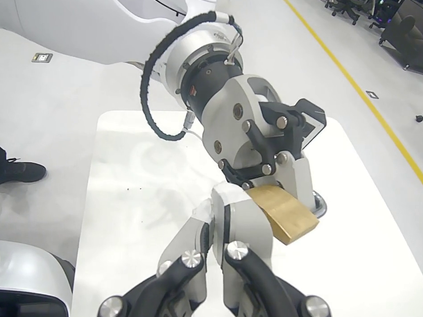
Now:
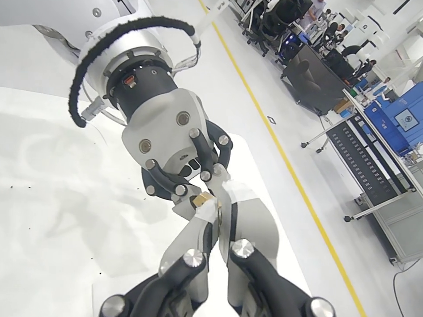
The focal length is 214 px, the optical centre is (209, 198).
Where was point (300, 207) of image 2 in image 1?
[419, 197]
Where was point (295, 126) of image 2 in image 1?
[405, 97]
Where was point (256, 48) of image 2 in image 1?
[344, 18]
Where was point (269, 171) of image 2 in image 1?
[374, 156]
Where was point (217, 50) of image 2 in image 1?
[298, 32]
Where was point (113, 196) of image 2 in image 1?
[205, 191]
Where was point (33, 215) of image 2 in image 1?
[144, 210]
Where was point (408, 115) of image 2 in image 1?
out of view
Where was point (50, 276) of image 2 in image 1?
[158, 261]
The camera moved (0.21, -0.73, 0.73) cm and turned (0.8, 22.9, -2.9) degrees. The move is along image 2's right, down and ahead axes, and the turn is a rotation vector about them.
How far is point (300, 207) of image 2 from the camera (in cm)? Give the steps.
In image 1: (419, 197)
Lens distortion: too large to triangulate
Depth by eye ~ 197.8 cm
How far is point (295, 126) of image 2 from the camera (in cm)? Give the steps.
In image 1: (405, 97)
Lens distortion: too large to triangulate
Depth by eye ~ 299.3 cm
